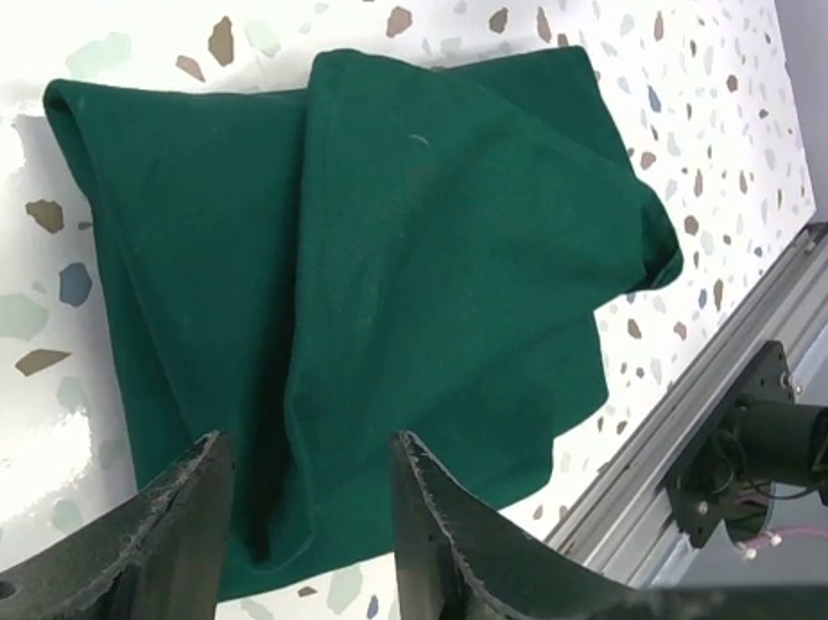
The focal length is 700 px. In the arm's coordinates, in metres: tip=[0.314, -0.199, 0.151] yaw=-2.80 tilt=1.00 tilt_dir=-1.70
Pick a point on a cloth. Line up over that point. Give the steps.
Cloth: at (364, 255)
Going straight down, the gripper lands at: (132, 395)
Gap right in the image ≈ 0.066 m
Gap up in the image ≈ 0.050 m
Image right, in the arm's axes = (cos(yaw), sin(yaw)) = (cos(-2.80), sin(-2.80)) = (-0.942, -0.335)
Image up, in the arm's axes = (-sin(yaw), cos(yaw)) = (0.335, -0.942)
Move = gap right * image right + gap up * image up = 0.066 * (-0.942, -0.335) + 0.050 * (0.335, -0.942) = (-0.045, -0.069) m
New position = tip + move = (0.314, -0.199) + (-0.045, -0.069) = (0.269, -0.268) m
Length of the move = sqrt((-0.045)^2 + (-0.069)^2) = 0.082 m
Lined up before the move (within 0.02 m)? 0.082 >= 0.02, so no
